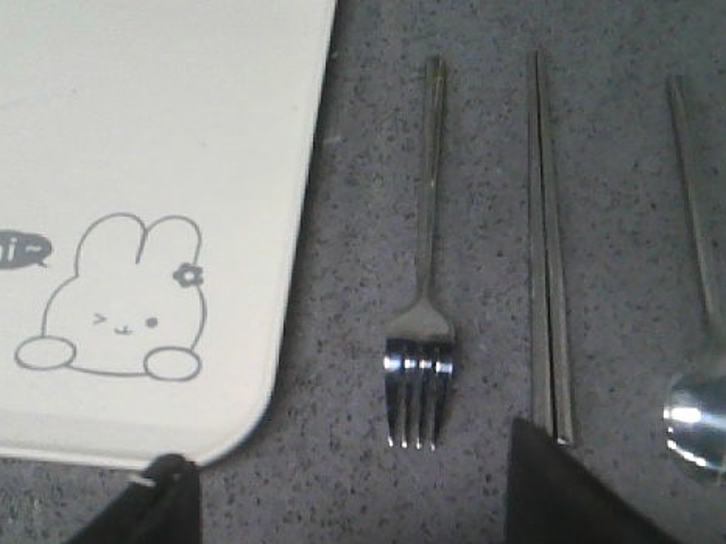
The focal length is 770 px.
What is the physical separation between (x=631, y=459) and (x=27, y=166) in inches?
10.28

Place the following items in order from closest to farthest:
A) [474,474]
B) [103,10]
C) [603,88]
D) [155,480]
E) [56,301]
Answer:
1. [155,480]
2. [474,474]
3. [56,301]
4. [603,88]
5. [103,10]

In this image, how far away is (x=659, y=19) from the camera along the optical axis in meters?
0.368

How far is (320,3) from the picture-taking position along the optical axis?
0.368 metres

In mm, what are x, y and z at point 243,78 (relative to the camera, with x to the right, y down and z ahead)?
(-54, -87, 346)

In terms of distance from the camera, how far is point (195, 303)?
287 mm

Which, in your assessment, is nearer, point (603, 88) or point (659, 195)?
point (659, 195)

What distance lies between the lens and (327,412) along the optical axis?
268 millimetres

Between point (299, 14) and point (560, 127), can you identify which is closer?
point (560, 127)

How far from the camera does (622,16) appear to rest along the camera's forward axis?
0.369m

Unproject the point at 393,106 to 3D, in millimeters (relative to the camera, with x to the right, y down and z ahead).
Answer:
(13, -72, 340)

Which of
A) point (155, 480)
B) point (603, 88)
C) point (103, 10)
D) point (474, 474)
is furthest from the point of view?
point (103, 10)

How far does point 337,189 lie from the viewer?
317 millimetres

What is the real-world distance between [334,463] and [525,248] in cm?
11.3

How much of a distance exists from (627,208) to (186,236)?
176 millimetres

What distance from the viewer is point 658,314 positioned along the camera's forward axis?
0.943ft

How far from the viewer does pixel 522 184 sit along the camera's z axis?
0.318 meters

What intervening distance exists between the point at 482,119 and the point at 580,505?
263 millimetres

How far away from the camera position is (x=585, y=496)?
0.094m

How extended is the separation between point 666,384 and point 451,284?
8.3 cm

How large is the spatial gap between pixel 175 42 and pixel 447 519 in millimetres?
244

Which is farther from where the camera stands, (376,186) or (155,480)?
(376,186)

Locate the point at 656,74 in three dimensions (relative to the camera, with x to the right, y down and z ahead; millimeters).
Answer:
(130, -88, 350)
